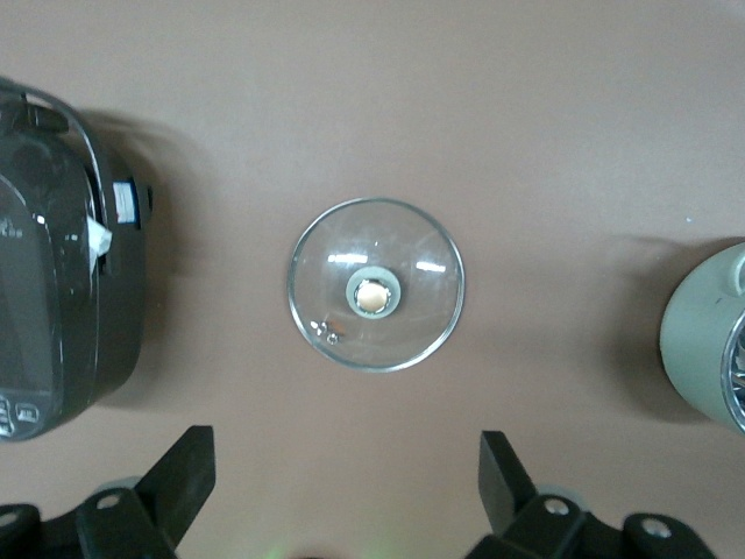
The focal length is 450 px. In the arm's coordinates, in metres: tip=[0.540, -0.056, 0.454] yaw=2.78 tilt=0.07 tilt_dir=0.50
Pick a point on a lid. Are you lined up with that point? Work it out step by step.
Lid: pixel (376, 284)
Going straight down, the gripper lands at: (382, 290)
Offset right in the picture ≈ -0.007 m
Offset up in the picture ≈ 0.007 m
Picture right, in the arm's axes = (cos(yaw), sin(yaw)) = (cos(2.78), sin(2.78)) = (-0.935, 0.354)
Picture up, in the arm's axes = (-sin(yaw), cos(yaw)) = (-0.354, -0.935)
Move = offset right × picture right + offset up × picture up = -0.007 × (-0.935, 0.354) + 0.007 × (-0.354, -0.935) = (0.004, -0.009) m
New position = tip + move = (0.540, -0.056) + (0.004, -0.009) = (0.544, -0.065) m
Distance to move = √(0.004² + (-0.009)²) = 0.010 m
Lined up (within 0.02 m)? 0.010 < 0.02, so yes
